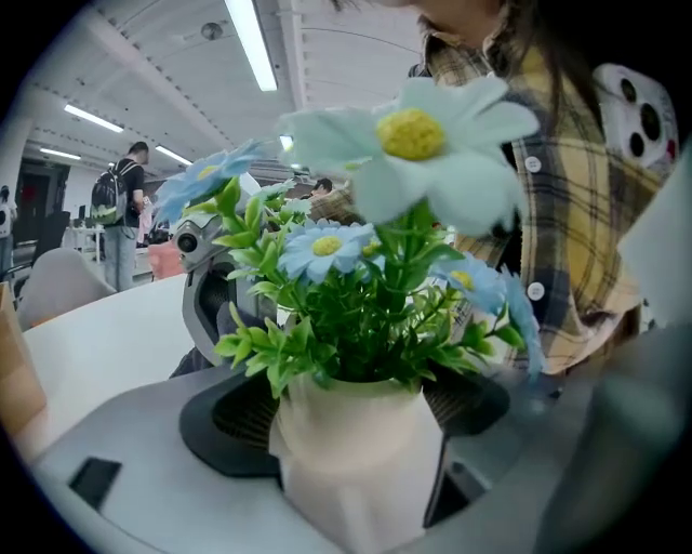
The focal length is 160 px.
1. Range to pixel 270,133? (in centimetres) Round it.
237 centimetres.
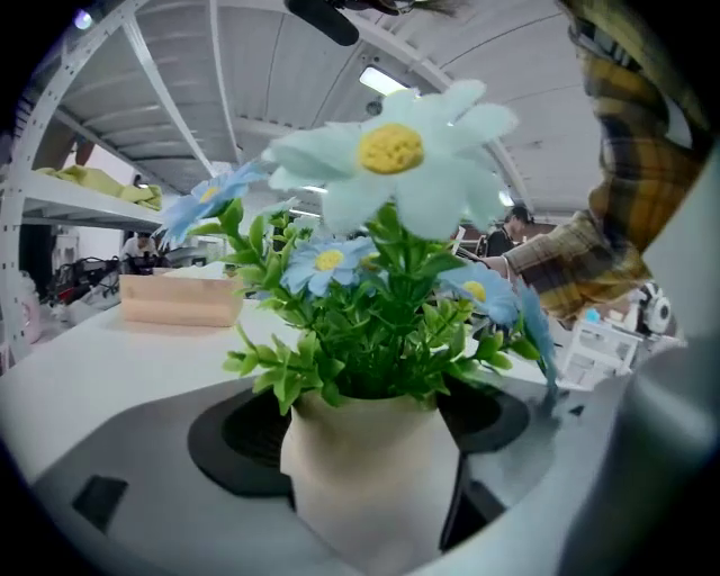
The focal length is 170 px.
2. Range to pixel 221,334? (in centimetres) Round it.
22 centimetres.
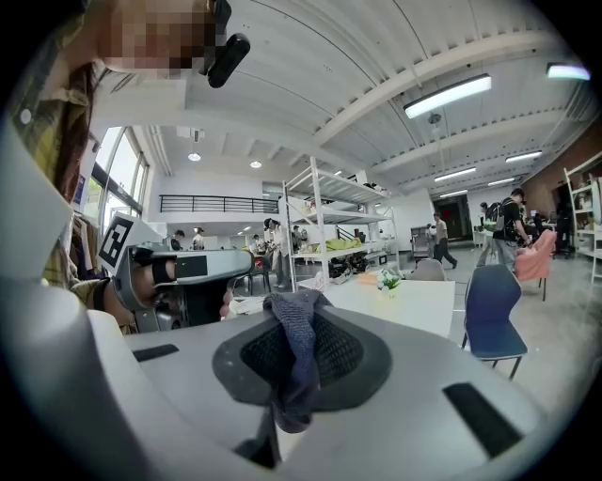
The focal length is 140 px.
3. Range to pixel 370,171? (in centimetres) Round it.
323 centimetres.
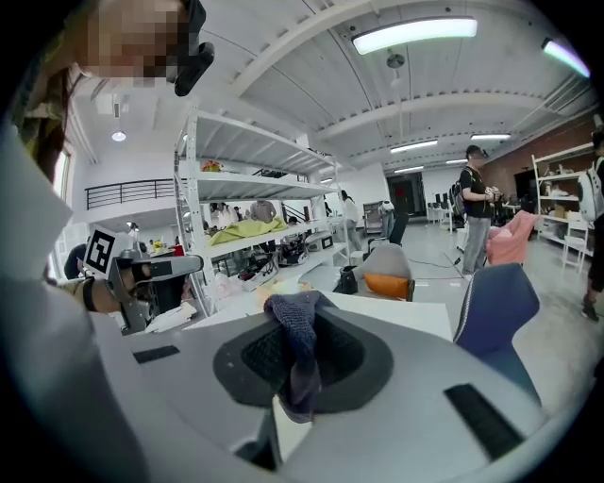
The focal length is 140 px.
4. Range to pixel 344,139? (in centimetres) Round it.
311 centimetres.
